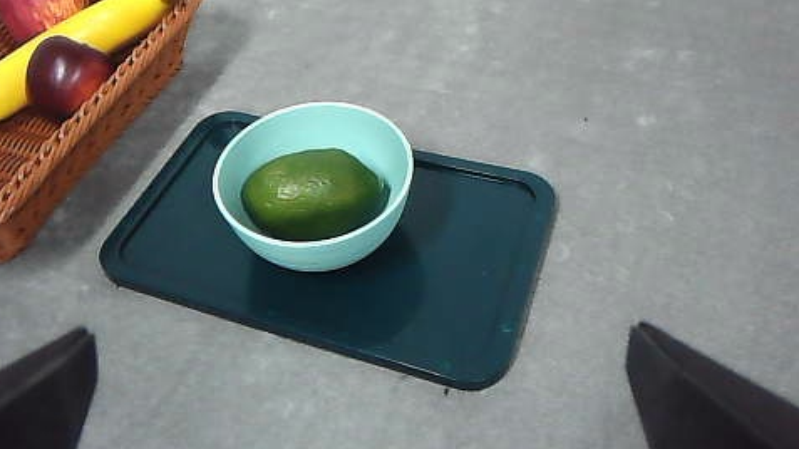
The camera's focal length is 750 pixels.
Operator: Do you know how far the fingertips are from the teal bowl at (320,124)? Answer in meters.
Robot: 0.38
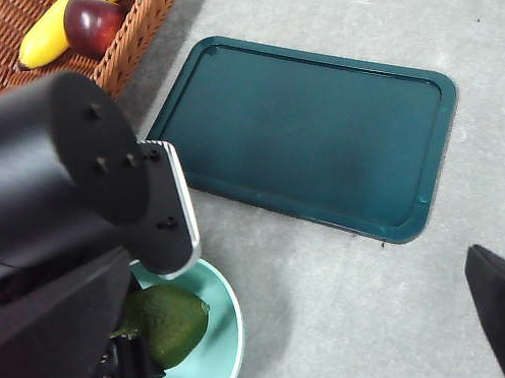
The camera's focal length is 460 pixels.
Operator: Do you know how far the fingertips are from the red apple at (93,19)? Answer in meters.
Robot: 0.40
